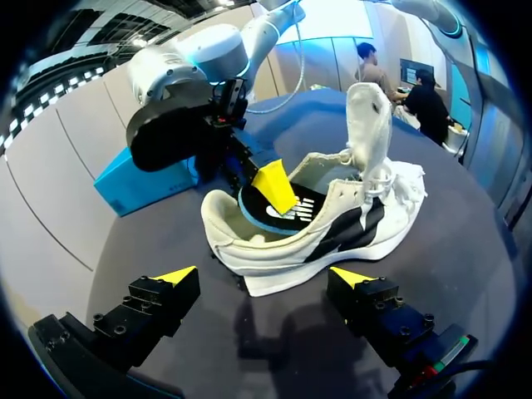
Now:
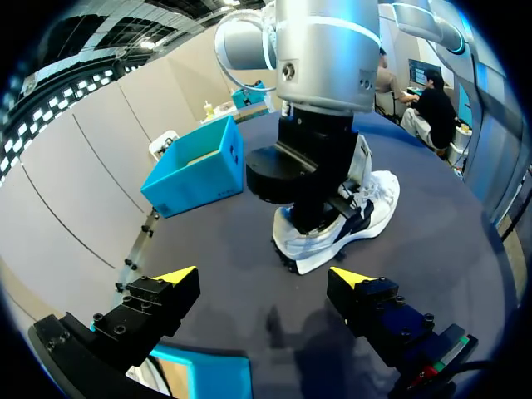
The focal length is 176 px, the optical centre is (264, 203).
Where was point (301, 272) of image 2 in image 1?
[251, 296]
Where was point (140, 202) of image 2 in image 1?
hidden
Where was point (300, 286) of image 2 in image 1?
[250, 316]
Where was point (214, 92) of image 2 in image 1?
hidden
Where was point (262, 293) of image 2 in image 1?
[199, 320]
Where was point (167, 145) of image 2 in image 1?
hidden
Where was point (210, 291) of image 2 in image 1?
hidden
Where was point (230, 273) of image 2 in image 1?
hidden
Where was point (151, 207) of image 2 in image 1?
hidden
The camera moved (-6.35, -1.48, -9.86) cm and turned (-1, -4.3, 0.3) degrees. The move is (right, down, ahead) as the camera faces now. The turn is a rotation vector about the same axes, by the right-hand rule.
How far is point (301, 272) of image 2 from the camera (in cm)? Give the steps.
Same point in image 1: (251, 296)
Lens distortion: too large to triangulate
Depth ~ 28.1 cm
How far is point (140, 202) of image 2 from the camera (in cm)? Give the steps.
Same point in image 1: hidden, so can't triangulate
Depth ~ 183.9 cm
